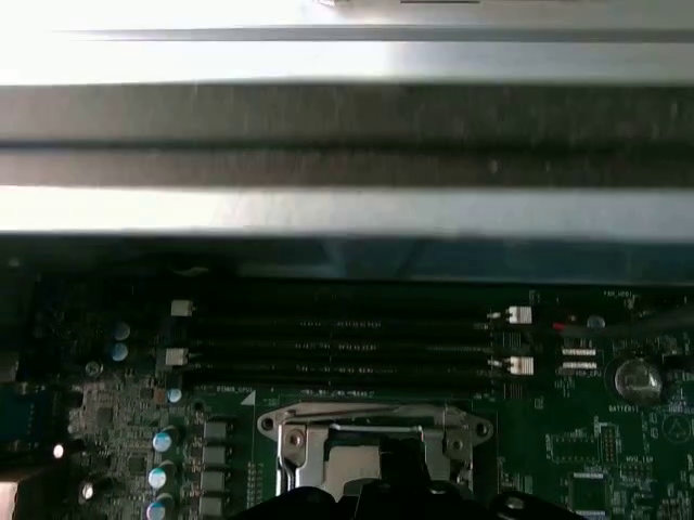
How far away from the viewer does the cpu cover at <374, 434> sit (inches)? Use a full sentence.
From the lens, the cpu cover at <374, 434> is about 7.2 inches away.
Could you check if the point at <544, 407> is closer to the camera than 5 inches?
No.
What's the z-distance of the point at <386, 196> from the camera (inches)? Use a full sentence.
The camera depth at the point at <386, 196> is 2.0 inches.
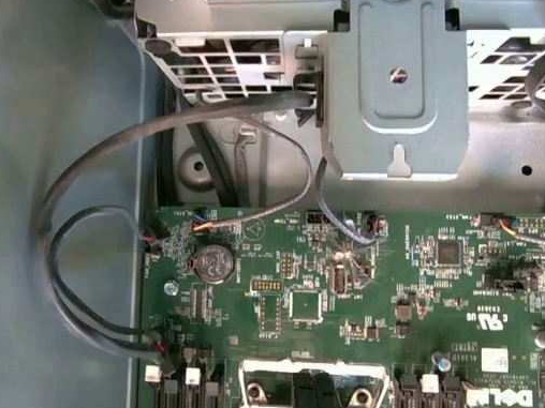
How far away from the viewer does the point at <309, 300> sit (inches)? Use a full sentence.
From the lens, the point at <309, 300> is about 9.0 inches away.
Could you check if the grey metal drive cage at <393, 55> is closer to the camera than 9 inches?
Yes.
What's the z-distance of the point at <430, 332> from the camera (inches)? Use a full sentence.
The camera depth at the point at <430, 332> is 8.8 inches.
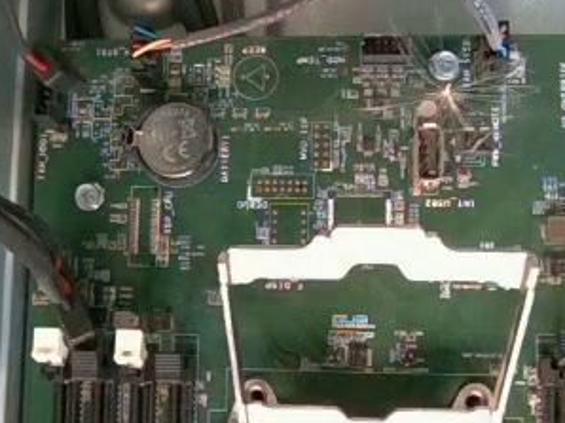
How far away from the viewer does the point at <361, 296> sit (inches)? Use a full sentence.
From the lens, the point at <361, 296> is about 7.6 inches away.
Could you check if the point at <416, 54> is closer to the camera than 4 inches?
No.
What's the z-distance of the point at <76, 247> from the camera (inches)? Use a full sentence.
The camera depth at the point at <76, 247> is 8.0 inches.
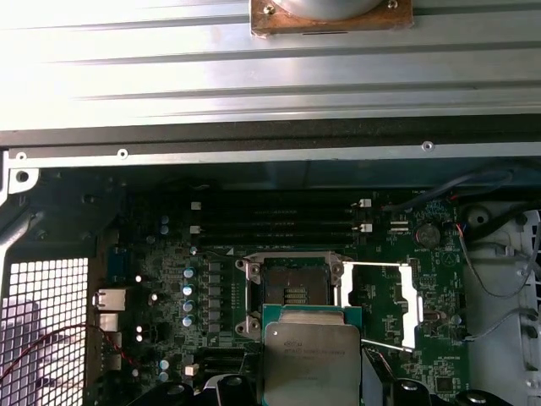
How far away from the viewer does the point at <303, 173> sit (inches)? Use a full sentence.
From the lens, the point at <303, 173> is about 9.3 inches away.
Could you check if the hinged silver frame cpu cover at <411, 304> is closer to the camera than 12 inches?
Yes.
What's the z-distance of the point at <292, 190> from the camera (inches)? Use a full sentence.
The camera depth at the point at <292, 190> is 11.7 inches.
